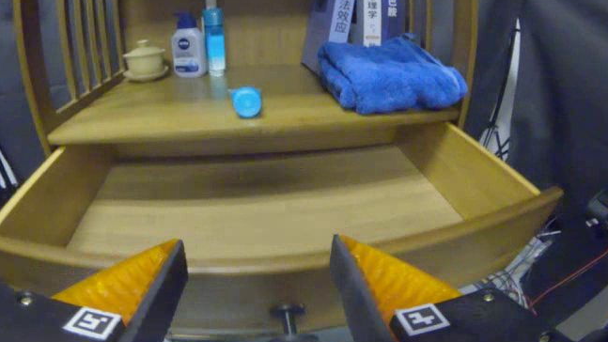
Please tell me the depth of the surface at <73, 77> as seen from the camera. Give it in cm. Leave out the unit.
33.3
i need the depth for the taller blue pump bottle near <213, 33>
Give it in cm. Leave out the unit.
51.0
Report the depth value at the saucer near <146, 78>. Give it in cm. Leave out the unit.
50.5
depth from camera for the drawer near <255, 205>
Give it in cm. Leave out the unit.
39.0
I'd like the distance from the camera to the folded blue towel near <391, 73>. Give it in cm. Leave out the unit.
34.6
